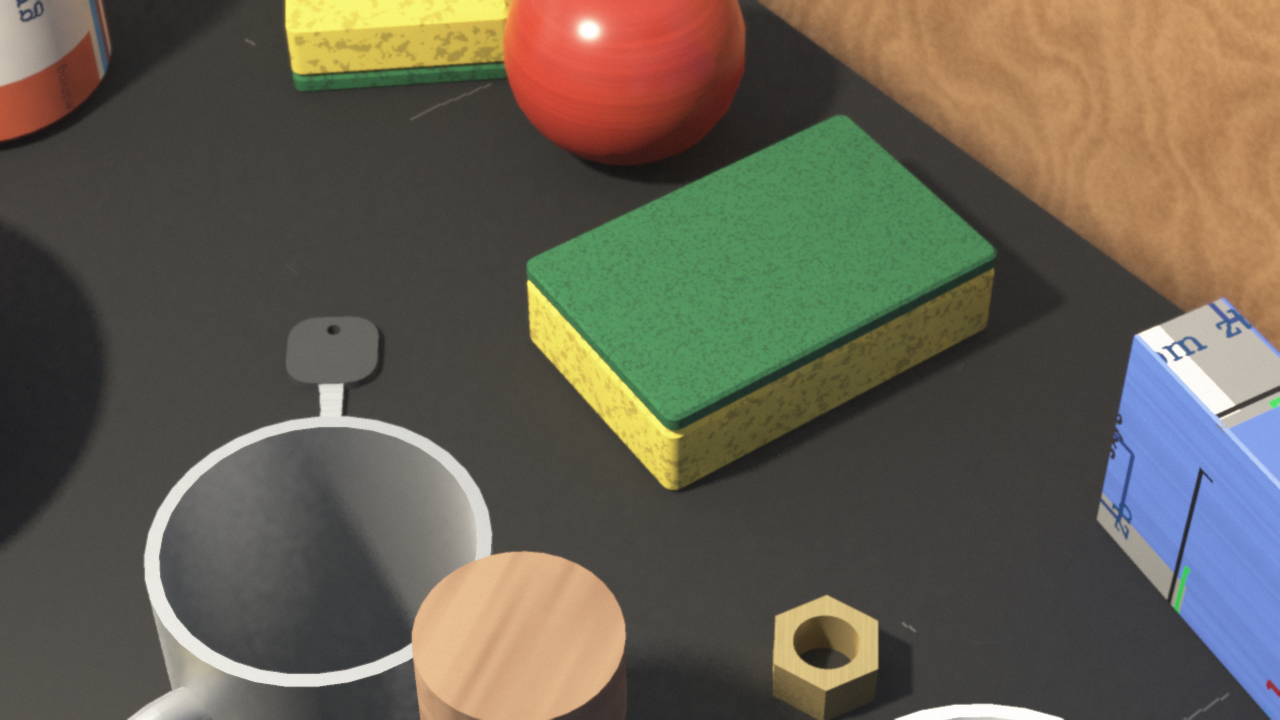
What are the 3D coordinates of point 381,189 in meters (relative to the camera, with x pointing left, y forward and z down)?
(0.079, 0.747, -0.052)

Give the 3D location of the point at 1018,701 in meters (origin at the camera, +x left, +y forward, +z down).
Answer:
(-0.095, 0.617, 0.086)

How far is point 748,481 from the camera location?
66.7 cm

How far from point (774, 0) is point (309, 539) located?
783 millimetres

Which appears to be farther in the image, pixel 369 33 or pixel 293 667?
pixel 369 33

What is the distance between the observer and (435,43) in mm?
768

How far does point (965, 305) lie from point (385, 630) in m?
0.202

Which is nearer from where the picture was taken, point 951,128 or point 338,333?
point 338,333

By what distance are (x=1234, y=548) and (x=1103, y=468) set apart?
7.5 centimetres

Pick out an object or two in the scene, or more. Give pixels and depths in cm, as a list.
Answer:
- nut (834, 634): 62.3 cm

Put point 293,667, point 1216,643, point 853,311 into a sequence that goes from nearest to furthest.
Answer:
point 293,667 < point 1216,643 < point 853,311

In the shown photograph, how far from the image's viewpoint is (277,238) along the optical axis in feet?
2.404

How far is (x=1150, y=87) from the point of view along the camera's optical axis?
108.7 cm

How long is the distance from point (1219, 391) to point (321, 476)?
216mm

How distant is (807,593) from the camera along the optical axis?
2.101 feet

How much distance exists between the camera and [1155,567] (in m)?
0.637

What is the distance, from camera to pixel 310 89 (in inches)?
30.58

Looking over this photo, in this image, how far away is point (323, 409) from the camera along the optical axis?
682 millimetres
